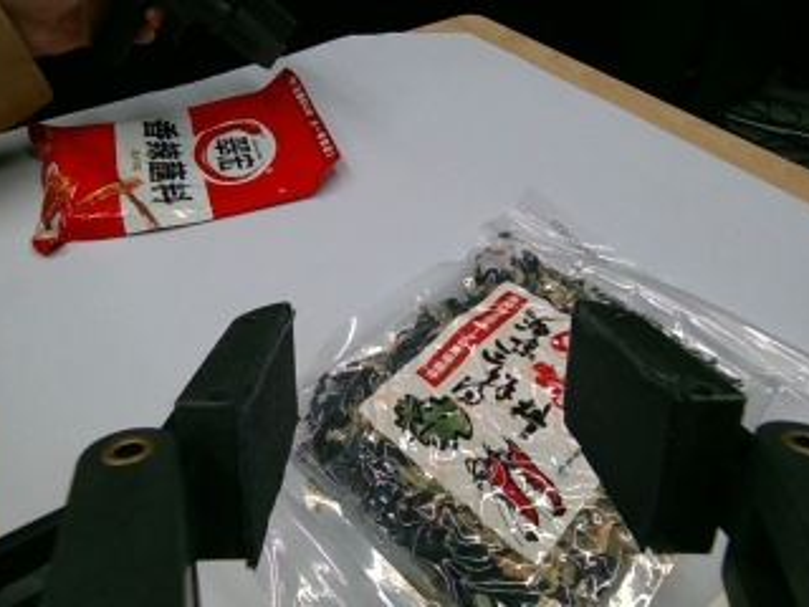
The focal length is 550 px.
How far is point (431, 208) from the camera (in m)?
0.381
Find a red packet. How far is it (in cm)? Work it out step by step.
Location: (238, 158)
Edges: (44, 189), (324, 128)
Apparent span = √((324 − 44)² + (189 − 128)²) = 287 px
True span ≈ 20.4 cm
Depth = focal length × true span ÷ apparent span = 550 × 20.4 ÷ 287 = 39.1 cm
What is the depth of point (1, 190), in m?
0.408
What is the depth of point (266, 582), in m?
0.217
